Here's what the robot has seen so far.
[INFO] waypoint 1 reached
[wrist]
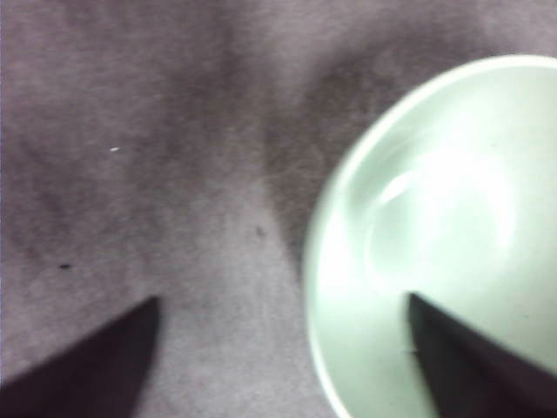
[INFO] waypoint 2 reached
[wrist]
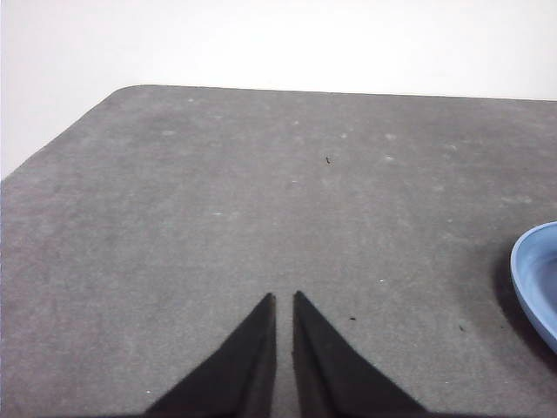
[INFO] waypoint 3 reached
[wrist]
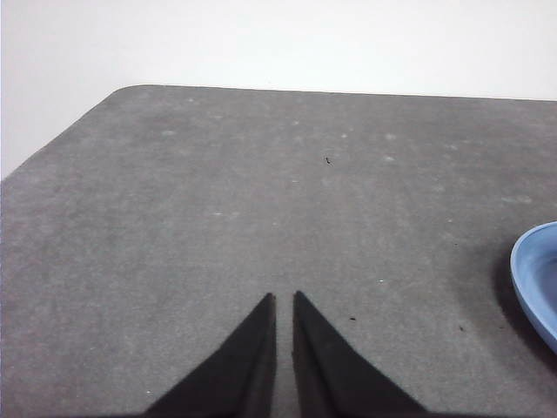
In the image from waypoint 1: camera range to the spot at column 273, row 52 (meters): 0.16
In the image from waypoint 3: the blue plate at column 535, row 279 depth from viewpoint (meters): 0.31
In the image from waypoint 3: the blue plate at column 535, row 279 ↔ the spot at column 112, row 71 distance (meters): 0.69
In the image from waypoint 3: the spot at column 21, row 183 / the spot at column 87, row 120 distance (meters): 0.19
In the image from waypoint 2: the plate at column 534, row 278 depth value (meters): 0.31
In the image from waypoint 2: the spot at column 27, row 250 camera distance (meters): 0.33
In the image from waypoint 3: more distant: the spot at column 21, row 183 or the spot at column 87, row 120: spot at column 87, row 120
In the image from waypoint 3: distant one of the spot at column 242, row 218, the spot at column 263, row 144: spot at column 263, row 144
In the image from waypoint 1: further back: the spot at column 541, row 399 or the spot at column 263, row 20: spot at column 263, row 20
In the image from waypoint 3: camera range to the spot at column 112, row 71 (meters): 0.69
